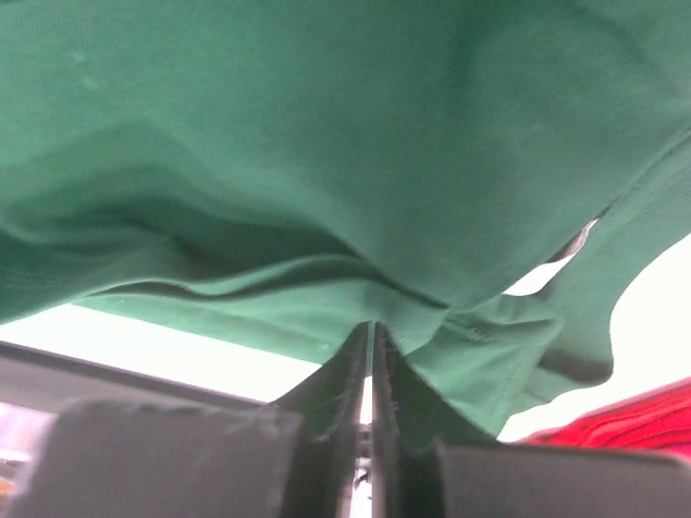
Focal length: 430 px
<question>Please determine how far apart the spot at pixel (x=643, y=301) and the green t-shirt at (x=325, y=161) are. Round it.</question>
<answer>The Euclidean distance from the spot at pixel (x=643, y=301) to the green t-shirt at (x=325, y=161) measures 13 cm.</answer>
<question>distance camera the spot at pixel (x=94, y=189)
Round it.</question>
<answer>The range from the camera to the spot at pixel (x=94, y=189) is 12 cm.</answer>
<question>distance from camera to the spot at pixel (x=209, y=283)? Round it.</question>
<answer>The distance between the lens and the spot at pixel (x=209, y=283) is 13 cm.</answer>
